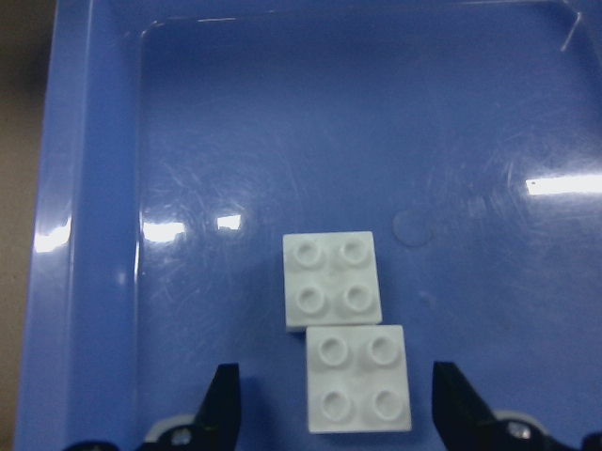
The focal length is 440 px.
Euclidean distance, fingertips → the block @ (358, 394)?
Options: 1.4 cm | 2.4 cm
2.4 cm
